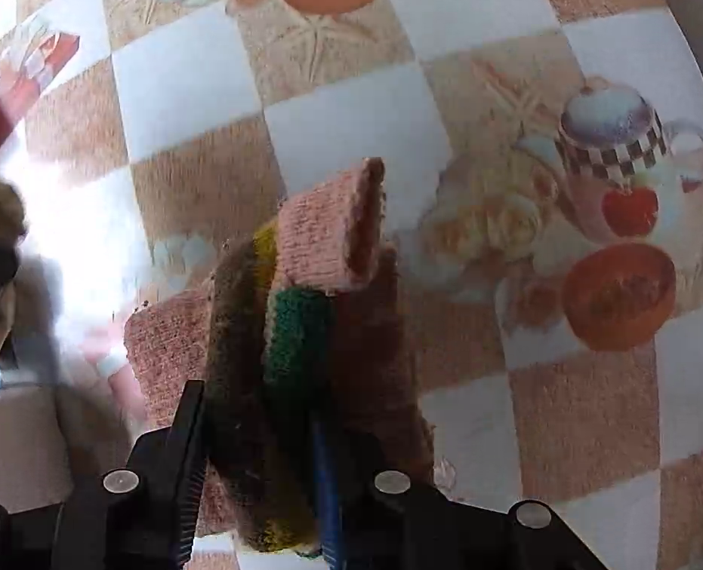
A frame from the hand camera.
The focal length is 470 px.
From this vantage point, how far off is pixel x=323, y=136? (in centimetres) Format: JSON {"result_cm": 17.6}
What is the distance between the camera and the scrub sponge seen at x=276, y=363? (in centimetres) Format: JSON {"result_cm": 10.9}
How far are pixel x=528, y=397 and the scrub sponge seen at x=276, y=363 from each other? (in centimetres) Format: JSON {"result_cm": 11.2}
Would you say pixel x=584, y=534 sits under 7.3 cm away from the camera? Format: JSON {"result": false}
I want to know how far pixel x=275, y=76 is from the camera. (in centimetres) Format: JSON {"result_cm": 17.7}
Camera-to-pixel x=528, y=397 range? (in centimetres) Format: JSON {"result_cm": 17.1}
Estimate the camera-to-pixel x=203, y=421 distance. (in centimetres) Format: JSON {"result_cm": 10.2}
